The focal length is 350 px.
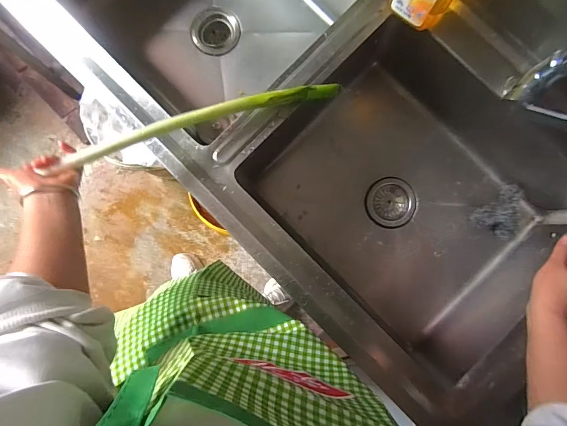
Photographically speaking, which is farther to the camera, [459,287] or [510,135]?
[459,287]

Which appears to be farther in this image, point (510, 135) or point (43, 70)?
point (43, 70)

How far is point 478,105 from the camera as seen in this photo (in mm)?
688

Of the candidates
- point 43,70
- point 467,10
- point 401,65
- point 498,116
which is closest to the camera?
point 467,10

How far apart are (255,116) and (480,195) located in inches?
20.08

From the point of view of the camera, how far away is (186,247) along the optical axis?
1.351 m

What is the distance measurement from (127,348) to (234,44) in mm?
664

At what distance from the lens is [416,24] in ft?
1.873

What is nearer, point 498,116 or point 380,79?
point 498,116

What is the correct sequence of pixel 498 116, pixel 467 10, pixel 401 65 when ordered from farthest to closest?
pixel 401 65 > pixel 498 116 > pixel 467 10

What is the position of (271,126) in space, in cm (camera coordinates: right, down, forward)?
(-2.0, -14.4, 59.3)

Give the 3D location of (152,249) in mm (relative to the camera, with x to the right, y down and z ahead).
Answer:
(-501, 138, 1350)

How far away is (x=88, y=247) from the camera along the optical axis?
1.362m

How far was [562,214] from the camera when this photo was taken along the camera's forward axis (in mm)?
683

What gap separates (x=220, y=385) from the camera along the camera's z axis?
8.80 inches

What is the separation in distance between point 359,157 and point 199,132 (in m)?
0.358

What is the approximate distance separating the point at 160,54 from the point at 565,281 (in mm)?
850

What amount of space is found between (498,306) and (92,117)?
110.2cm

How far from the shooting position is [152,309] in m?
0.491

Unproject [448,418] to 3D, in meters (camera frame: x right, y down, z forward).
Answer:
(0.259, 0.323, 0.557)

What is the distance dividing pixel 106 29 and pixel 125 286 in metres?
0.917

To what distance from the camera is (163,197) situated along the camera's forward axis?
1353 millimetres

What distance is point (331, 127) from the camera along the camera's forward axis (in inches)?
30.30
